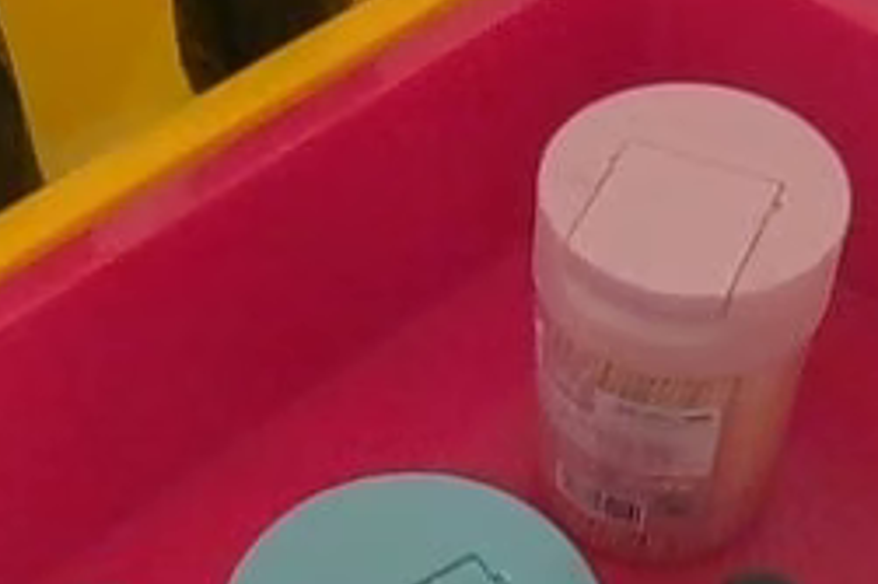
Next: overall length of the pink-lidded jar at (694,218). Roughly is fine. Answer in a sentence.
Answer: I'd guess 9 cm.
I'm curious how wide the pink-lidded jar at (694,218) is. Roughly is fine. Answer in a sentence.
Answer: I'd say 4 cm.
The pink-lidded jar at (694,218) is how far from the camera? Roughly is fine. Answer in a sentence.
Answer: It's roughly 21 cm from the lens.
